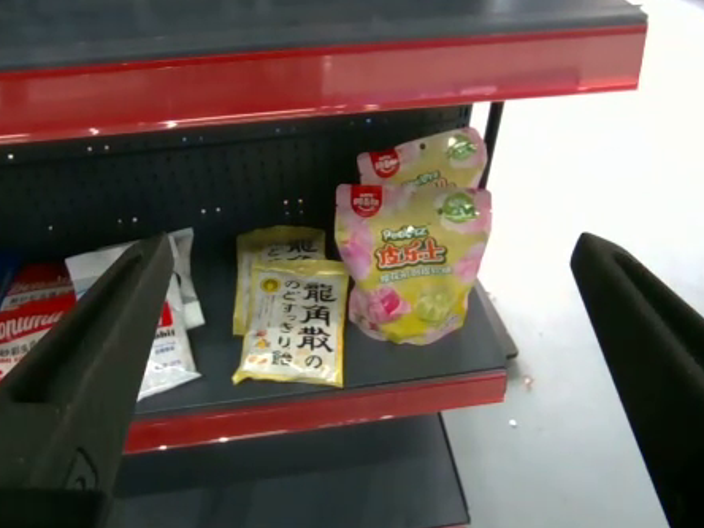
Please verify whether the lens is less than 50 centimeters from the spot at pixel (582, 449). no
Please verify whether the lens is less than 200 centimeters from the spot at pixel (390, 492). yes
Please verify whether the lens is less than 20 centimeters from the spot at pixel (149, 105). no
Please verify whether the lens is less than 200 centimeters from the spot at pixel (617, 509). yes
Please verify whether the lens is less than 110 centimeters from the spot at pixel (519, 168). no
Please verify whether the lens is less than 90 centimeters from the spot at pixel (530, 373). no
